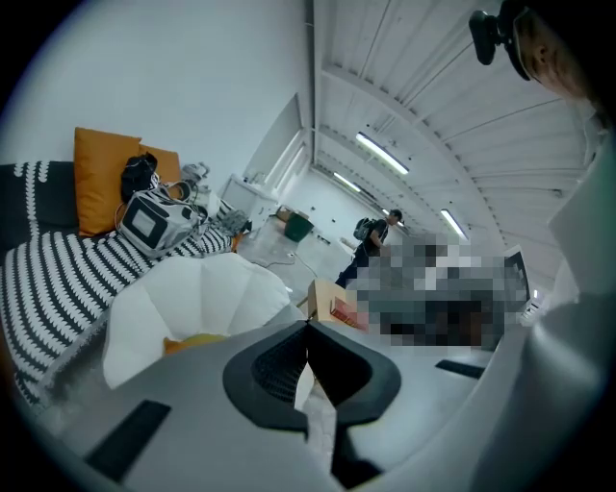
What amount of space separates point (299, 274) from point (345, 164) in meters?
4.058

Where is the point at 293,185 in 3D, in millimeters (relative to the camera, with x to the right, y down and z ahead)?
(-532, -2108, 4845)

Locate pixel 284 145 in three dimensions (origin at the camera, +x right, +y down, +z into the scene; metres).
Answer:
(-0.530, -2.240, 2.834)

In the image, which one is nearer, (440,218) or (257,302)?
(257,302)

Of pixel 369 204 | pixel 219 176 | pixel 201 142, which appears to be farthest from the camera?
pixel 369 204

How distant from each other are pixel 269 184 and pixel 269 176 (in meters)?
0.267

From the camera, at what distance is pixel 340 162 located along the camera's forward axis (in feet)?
14.730

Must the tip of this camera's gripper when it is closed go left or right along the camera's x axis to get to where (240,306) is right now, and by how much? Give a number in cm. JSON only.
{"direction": "left", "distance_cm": 32.8}

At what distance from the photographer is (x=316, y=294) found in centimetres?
101.6

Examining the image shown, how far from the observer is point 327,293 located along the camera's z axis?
1.118 meters

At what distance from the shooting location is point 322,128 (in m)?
2.967

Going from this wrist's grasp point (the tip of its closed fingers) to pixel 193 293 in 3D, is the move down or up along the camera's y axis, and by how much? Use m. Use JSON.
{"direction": "down", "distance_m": 0.143}

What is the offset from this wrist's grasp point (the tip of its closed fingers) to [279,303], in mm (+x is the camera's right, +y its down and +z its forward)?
(-152, 235, 587)

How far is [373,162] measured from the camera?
3.138 m

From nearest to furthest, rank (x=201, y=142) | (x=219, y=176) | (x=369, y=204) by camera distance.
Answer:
1. (x=201, y=142)
2. (x=219, y=176)
3. (x=369, y=204)

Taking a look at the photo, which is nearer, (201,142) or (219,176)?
(201,142)

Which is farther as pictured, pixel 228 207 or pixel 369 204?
pixel 369 204

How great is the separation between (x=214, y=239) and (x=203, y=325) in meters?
0.637

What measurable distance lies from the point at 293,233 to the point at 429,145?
10.603ft

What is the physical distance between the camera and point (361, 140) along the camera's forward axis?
7.368 feet

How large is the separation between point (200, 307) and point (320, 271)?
2456 millimetres

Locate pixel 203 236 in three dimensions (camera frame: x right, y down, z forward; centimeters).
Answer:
(-73.7, -6.6, 89.6)

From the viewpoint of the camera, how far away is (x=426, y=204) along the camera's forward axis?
3.292 metres

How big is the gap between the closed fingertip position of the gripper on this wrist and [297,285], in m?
1.894

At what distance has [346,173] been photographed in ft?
15.060

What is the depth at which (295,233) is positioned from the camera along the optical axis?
361.0 cm

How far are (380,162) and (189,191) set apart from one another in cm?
388.6
